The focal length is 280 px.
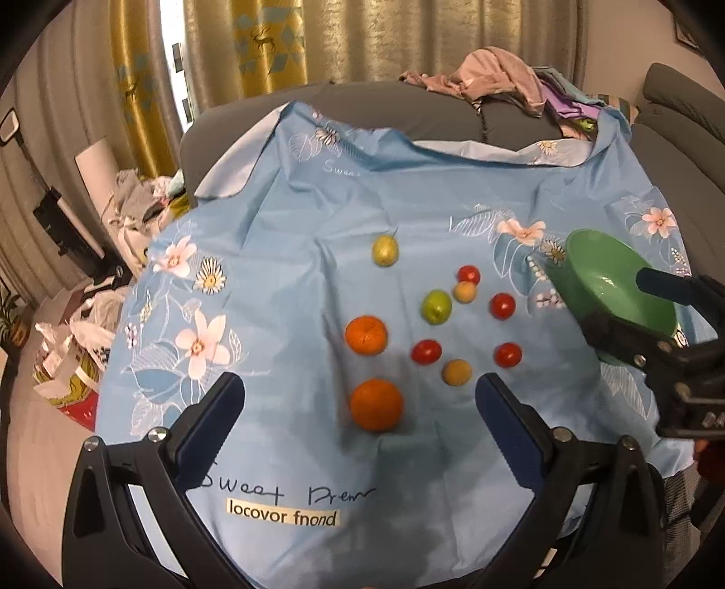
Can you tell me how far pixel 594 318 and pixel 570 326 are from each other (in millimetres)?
31

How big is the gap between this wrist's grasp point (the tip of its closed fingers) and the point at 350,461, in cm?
10.7

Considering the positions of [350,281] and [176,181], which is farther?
[176,181]

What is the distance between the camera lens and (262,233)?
1.274 ft

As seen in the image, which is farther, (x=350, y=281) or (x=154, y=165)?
(x=154, y=165)

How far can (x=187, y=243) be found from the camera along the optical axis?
38.6 centimetres

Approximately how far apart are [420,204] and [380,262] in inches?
6.96

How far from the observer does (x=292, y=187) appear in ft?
1.649

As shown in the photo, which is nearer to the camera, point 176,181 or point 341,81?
point 176,181

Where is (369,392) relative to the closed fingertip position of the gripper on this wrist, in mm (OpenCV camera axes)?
(5, 42, 84)

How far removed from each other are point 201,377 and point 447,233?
0.371 metres

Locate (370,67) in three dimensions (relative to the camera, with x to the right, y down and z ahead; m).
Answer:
(0.025, -0.845, 0.768)

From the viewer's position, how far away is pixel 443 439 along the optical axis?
18.8 cm

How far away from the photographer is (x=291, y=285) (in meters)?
0.330

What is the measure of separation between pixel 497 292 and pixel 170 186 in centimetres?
74.1

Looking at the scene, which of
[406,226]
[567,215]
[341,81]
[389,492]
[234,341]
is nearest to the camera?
[389,492]

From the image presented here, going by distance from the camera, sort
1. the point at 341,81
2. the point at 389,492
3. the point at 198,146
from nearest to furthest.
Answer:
the point at 389,492 → the point at 198,146 → the point at 341,81

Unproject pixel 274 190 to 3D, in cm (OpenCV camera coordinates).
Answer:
(-17.6, -20.9, 50.2)

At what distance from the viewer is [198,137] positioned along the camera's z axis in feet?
1.626

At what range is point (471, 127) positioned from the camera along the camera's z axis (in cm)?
56.5

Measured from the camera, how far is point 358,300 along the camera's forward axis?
32.9cm

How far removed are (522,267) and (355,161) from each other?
420 mm

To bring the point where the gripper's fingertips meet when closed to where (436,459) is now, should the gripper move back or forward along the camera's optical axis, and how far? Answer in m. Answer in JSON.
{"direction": "forward", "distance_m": 0.053}

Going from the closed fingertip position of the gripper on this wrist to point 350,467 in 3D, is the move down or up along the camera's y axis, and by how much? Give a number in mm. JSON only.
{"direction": "down", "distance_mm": 96}

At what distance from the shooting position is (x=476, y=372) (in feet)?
0.842

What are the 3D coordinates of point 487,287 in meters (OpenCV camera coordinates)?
(0.161, -0.011, 0.334)

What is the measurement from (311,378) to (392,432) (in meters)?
0.090
